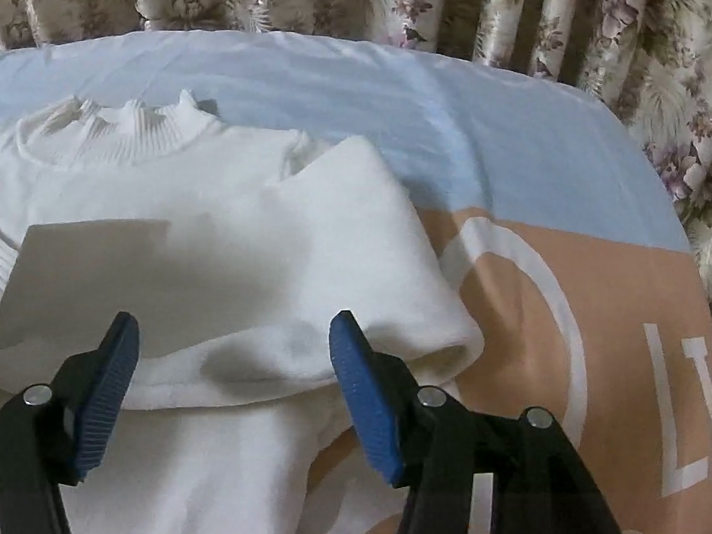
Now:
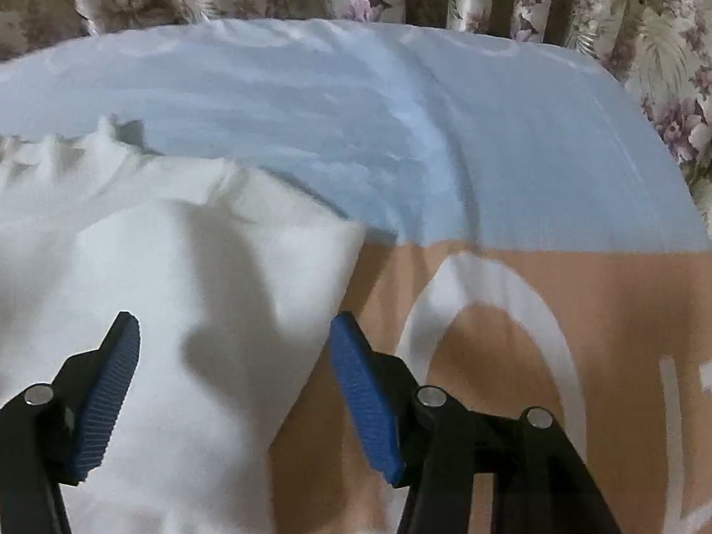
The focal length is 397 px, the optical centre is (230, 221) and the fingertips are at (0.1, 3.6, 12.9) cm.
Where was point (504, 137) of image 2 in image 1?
[516, 146]
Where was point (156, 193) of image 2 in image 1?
[235, 151]
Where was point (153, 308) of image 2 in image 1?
[221, 252]
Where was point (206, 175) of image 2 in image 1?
[281, 141]
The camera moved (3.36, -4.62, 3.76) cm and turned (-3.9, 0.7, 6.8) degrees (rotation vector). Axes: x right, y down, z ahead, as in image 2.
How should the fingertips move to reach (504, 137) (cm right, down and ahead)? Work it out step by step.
In image 1: (516, 146)
Lens distortion: too large to triangulate
Estimated depth: about 20.0 cm
Right of the camera: about 17.1 cm
Down from the camera: about -5.2 cm
From the fingertips = (right, down, depth) - fingertips = (17.1, -5.2, 20.0) - (0.1, 3.6, 12.9) = (17.0, -8.8, 7.1) cm
Between the fingers? no
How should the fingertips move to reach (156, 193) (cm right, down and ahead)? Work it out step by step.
In image 1: (235, 151)
Lens distortion: small
Without the rotation = (235, 151) rotated by (3.9, -0.7, -6.8) degrees = (220, 123)
Shift in y = 123 - 193 = -70 px
Pixels from centre = 123 - 221 = -98 px
Depth = (focal length * move down - pixels from centre * move ahead) / shift = (397 * (-4.62) - (-98) * 3.76) / (-70) = (-1834.14 - (-368.48)) / (-70) = -1465.66 / (-70) = 20.9 cm
Right of the camera = (x - centre x) * depth / focal length = (156 - 230) * 20.9 / 397 = -3.9 cm
Down from the camera = (y - centre y) * depth / focal length = (193 - 221) * 20.9 / 397 = -1.5 cm
From the fingertips = (right, down, depth) - fingertips = (-3.9, -1.5, 20.9) - (0.1, 3.6, 12.9) = (-4.0, -5.1, 8.0) cm
Between the fingers? no
